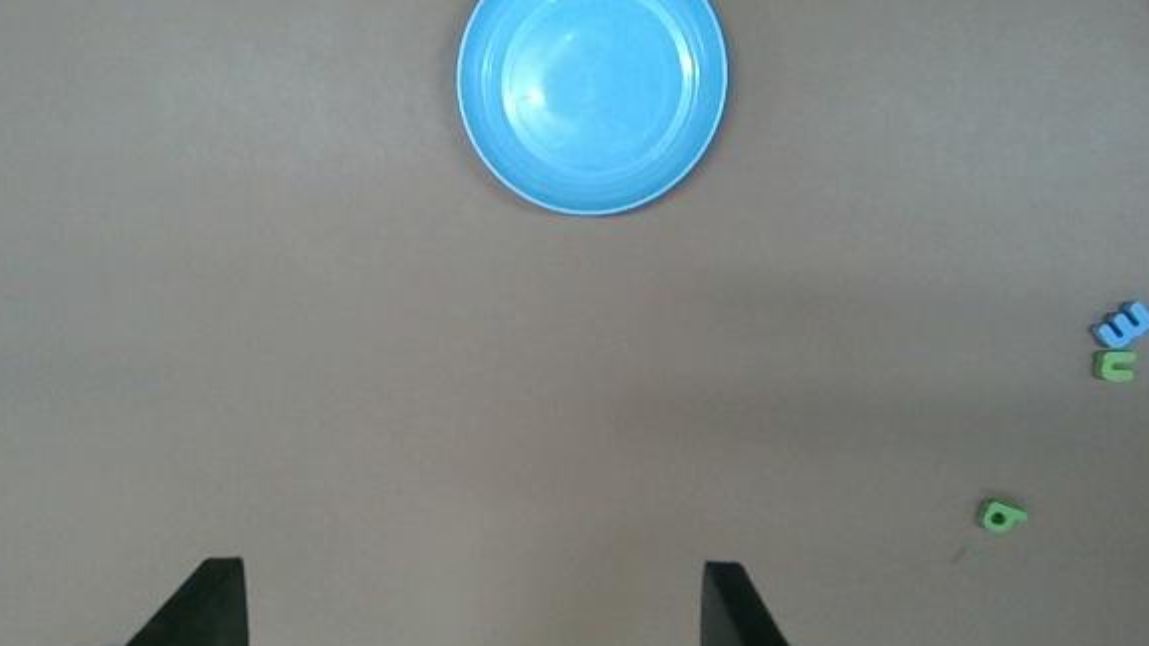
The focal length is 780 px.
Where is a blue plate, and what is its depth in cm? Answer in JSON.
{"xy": [592, 59], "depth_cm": 59.0}
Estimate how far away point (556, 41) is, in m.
0.588
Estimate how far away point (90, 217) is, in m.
0.636
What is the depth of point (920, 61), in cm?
58.0
